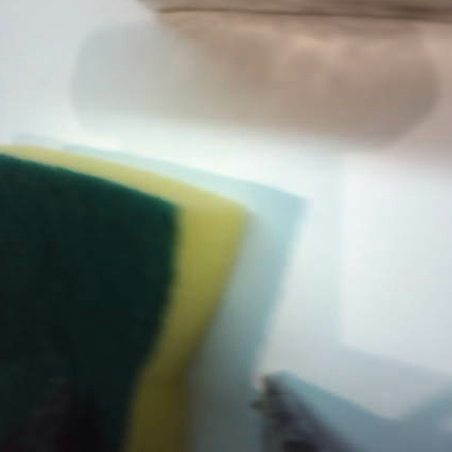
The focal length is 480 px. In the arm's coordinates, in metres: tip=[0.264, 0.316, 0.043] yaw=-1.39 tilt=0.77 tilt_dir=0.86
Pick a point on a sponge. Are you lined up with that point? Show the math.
Sponge: at (87, 267)
Spot straight below the gripper: (214, 363)
Gap right in the picture ≈ -0.023 m
Gap up in the picture ≈ 0.021 m
Picture right, in the arm's axes = (cos(yaw), sin(yaw)) = (cos(-1.39), sin(-1.39)) = (0.180, -0.984)
Picture up, in the arm's axes = (-sin(yaw), cos(yaw)) = (0.984, 0.180)
Move = gap right × picture right + gap up × picture up = -0.023 × (0.180, -0.984) + 0.021 × (0.984, 0.180) = (0.017, 0.026) m
Goal = tip + move = (0.264, 0.316) + (0.017, 0.026) = (0.281, 0.342) m
Distance to move = √(0.017² + 0.026²) = 0.031 m
Lined up (within 0.02 m)? 0.031 ≥ 0.02, so no
